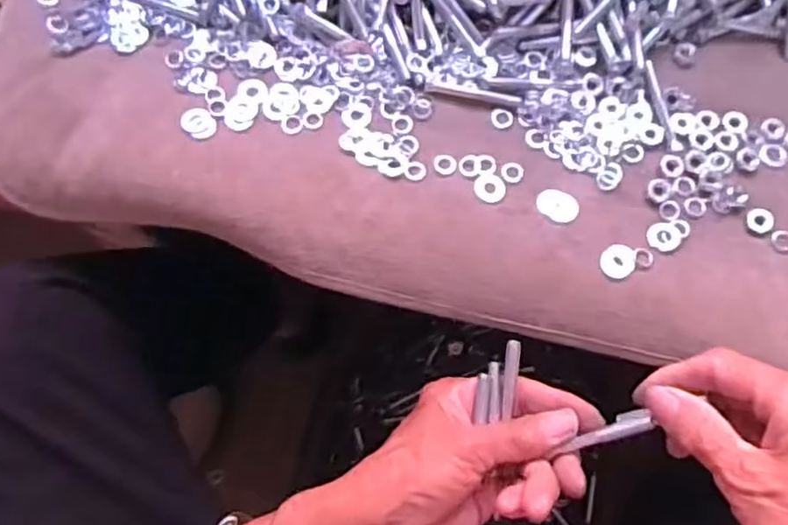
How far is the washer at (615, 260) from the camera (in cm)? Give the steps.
Endpoints: (599, 262), (636, 262)
True span ≈ 2.0 cm
Span in pixels = 636 - 599 = 37 px
Focal length ≈ 680 px
Distance from the camera = focal length · true span / span in pixels = 680 · 2.0 / 37 = 36.8 cm
